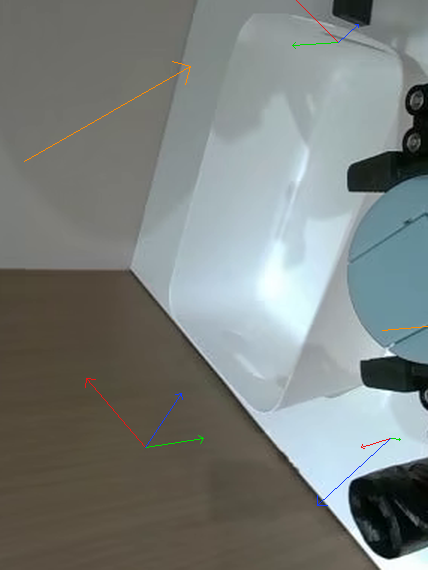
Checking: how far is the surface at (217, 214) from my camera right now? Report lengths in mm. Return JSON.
{"value_mm": 598}
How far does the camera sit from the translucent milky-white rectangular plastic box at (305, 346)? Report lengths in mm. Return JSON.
{"value_mm": 455}
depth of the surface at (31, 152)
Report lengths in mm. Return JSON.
{"value_mm": 773}
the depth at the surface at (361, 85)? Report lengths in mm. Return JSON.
{"value_mm": 561}
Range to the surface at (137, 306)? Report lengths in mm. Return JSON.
{"value_mm": 849}
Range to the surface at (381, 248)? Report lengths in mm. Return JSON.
{"value_mm": 176}
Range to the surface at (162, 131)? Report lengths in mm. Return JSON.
{"value_mm": 858}
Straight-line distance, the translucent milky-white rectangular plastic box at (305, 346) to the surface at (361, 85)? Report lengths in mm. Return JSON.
{"value_mm": 264}
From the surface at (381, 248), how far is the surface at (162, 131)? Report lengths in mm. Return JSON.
{"value_mm": 725}
